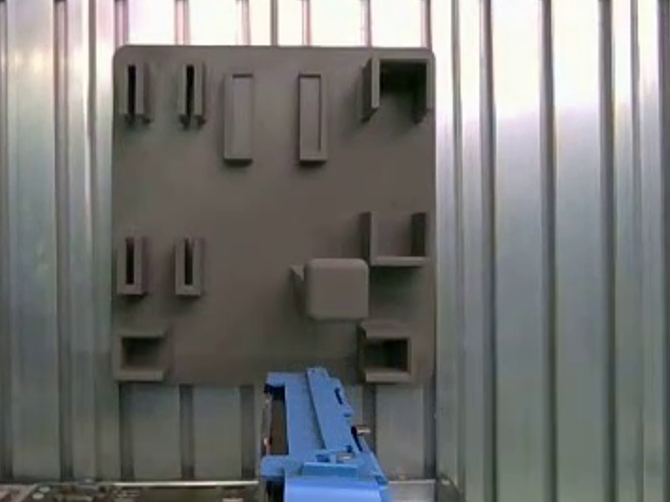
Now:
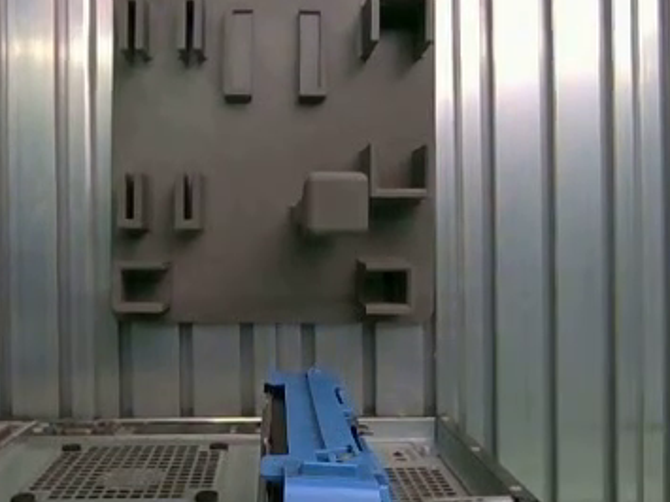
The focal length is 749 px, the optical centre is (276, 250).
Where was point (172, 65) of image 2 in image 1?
[172, 127]
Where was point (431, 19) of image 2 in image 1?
[431, 84]
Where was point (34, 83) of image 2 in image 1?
[35, 144]
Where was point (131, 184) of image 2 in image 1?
[130, 248]
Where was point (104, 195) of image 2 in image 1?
[104, 256]
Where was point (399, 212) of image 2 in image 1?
[399, 279]
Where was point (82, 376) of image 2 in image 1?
[82, 437]
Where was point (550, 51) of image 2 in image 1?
[550, 112]
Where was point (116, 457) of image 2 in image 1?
out of view
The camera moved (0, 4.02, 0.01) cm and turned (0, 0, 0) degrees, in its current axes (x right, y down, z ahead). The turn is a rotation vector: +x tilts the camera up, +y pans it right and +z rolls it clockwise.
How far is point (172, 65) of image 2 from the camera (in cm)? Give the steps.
Same point in image 1: (172, 127)
Lens distortion: small
Without the rotation = (172, 127) rotated by (0, 0, 0) degrees = (172, 127)
Shift in y = 127 - 65 = 62 px
Pixels from centre = 127 - 250 = -123 px
Depth = (focal length × move down - pixels from centre × move ahead) / shift = (749 × 4.02 - (-123) × 0.01) / 62 = (3010.98 - (-1.23)) / 62 = 3012.21 / 62 = 48.6 cm
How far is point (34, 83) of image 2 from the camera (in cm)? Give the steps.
Same point in image 1: (35, 144)
Lens distortion: small
Without the rotation = (35, 144) rotated by (0, 0, 0) degrees = (35, 144)
Shift in y = 144 - 83 = 61 px
Pixels from centre = 144 - 250 = -106 px
Depth = (focal length × move down - pixels from centre × move ahead) / shift = (749 × 4.02 - (-106) × 0.01) / 61 = (3010.98 - (-1.06)) / 61 = 3012.04 / 61 = 49.4 cm
